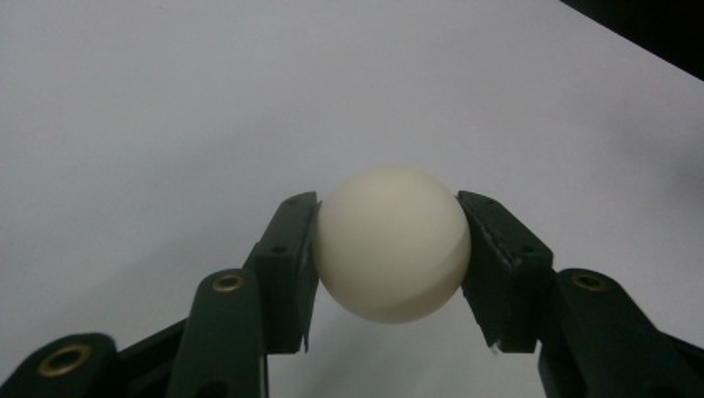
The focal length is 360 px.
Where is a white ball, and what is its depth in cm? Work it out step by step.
Position in the image: (392, 251)
Opposite edges: (314, 244), (469, 244)
Size in the image = 469 - 314 = 155 px
Real size ≈ 3.3 cm
Depth = focal length * real size / size in the image = 360 * 3.3 / 155 = 7.7 cm
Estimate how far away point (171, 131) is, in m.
0.193
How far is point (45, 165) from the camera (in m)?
0.167
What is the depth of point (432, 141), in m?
0.232
